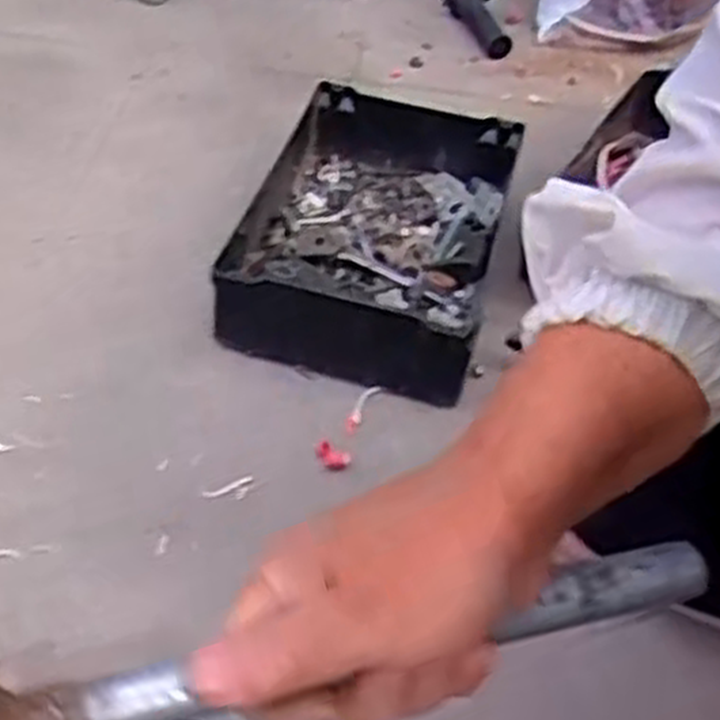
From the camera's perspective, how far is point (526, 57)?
1.24m

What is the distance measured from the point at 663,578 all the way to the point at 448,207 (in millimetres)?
619

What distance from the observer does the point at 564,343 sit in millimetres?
366

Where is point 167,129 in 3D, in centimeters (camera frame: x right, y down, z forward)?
(-20.7, -24.9, 107.6)

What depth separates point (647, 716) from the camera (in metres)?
0.67

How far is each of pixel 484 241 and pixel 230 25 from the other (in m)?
0.51

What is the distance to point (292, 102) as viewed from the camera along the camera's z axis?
1.13 meters

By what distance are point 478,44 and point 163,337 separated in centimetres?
61.3

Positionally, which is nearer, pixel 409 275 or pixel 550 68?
pixel 409 275

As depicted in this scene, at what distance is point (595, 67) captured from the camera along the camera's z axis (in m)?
1.23

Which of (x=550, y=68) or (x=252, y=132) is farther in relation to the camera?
(x=550, y=68)

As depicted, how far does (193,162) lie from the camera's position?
1038mm

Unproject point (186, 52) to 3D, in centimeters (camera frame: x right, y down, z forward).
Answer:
(-20.4, -36.5, 117.2)

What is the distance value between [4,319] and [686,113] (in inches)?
24.51

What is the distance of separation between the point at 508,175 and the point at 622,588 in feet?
2.20

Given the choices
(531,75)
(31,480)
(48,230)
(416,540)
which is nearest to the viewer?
(416,540)

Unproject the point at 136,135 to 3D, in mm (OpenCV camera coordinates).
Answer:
(-239, -241, 1064)

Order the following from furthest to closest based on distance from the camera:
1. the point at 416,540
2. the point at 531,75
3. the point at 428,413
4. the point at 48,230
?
the point at 531,75 > the point at 48,230 > the point at 428,413 > the point at 416,540

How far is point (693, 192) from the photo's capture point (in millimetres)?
374

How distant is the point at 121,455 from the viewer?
0.76m

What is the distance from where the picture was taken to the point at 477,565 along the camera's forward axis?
0.34 meters

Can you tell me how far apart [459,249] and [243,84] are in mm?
390

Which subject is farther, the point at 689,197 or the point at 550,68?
the point at 550,68
